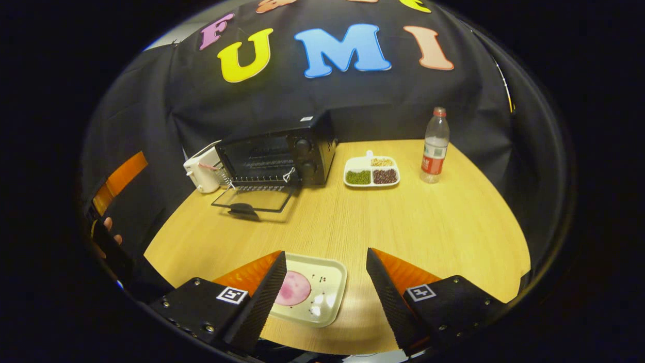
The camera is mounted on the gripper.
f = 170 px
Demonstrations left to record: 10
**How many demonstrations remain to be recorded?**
10 demonstrations

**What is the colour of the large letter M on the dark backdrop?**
Blue

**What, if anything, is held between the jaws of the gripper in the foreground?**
The gripper is not holding anything.

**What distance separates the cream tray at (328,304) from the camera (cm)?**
18.8 centimeters.

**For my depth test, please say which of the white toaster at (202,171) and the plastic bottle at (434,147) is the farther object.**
The more distant is the white toaster.

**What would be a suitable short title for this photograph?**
Tabletop with toaster oven and bottle

